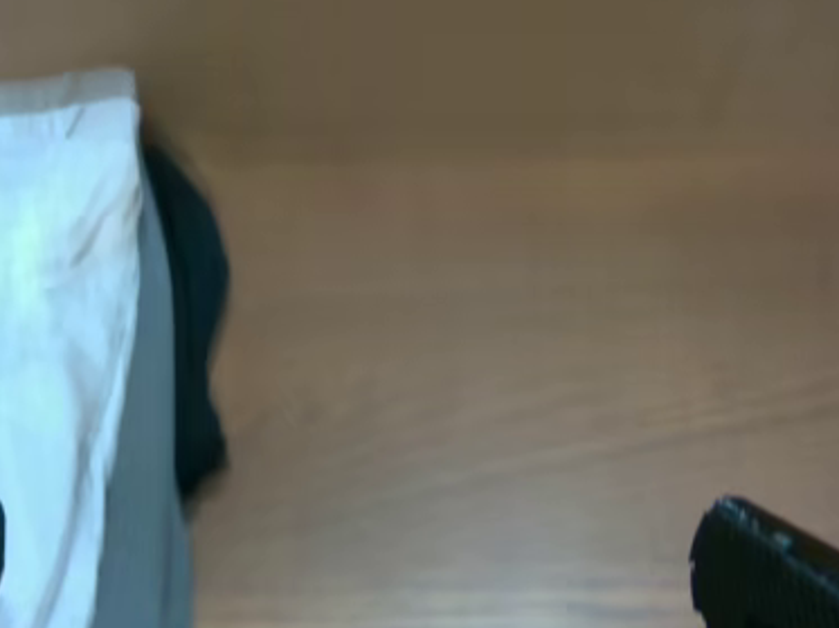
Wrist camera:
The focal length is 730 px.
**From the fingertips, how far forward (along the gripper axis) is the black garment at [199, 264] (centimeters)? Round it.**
About 37 cm

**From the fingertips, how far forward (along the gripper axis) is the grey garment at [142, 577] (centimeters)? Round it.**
About 17 cm

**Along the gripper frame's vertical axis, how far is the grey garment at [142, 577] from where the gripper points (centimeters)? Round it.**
Down by 20 cm

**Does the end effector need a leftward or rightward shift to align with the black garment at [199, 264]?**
Left

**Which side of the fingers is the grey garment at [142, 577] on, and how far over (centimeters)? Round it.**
Left by 10 cm

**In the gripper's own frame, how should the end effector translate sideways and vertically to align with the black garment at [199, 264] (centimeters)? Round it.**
Left by 10 cm, down by 14 cm

